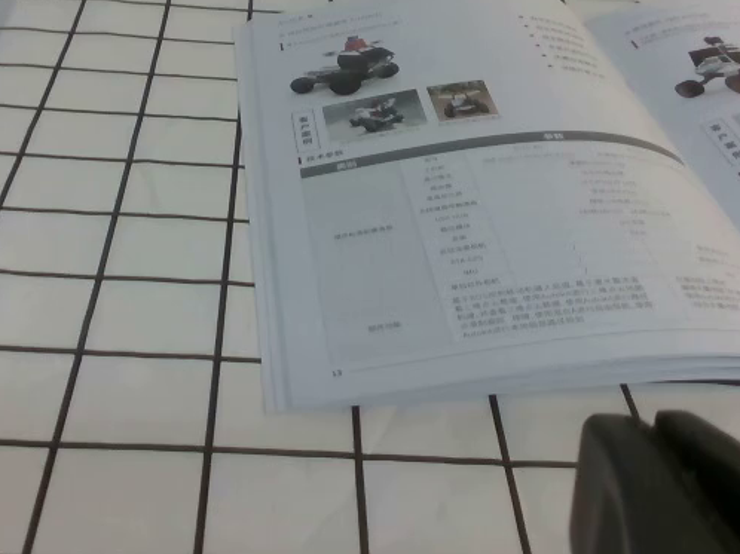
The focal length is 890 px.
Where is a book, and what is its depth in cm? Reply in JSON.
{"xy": [495, 181], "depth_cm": 37.9}
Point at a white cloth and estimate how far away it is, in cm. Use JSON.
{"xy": [51, 269], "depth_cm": 34.3}
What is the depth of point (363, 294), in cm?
33.5
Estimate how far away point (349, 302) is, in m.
0.332
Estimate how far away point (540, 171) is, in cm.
38.4
